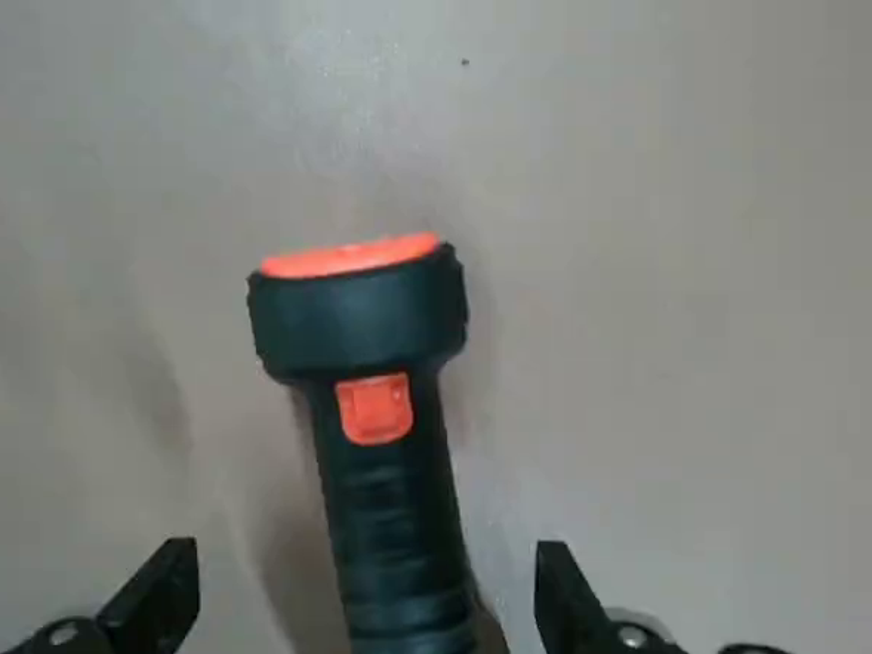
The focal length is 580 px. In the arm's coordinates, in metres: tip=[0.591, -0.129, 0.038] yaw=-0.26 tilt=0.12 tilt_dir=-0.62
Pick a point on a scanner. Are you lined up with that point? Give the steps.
Scanner: pixel (369, 460)
Going straight down, the gripper lands at: (370, 549)
Error right in the picture: about -0.001 m
Error up in the picture: about 0.035 m
Picture right, in the arm's axes = (cos(yaw), sin(yaw)) = (cos(-0.26), sin(-0.26)) = (0.966, -0.257)
Picture up, in the arm's axes = (-sin(yaw), cos(yaw)) = (0.257, 0.966)
Move = error right * picture right + error up * picture up = -0.001 * (0.966, -0.257) + 0.035 * (0.257, 0.966) = (0.008, 0.034) m
New position = tip + move = (0.591, -0.129) + (0.008, 0.034) = (0.599, -0.095) m
Length of the move = sqrt(0.008^2 + 0.034^2) = 0.035 m
Lined up (within 0.02 m)? 0.035 >= 0.02, so no
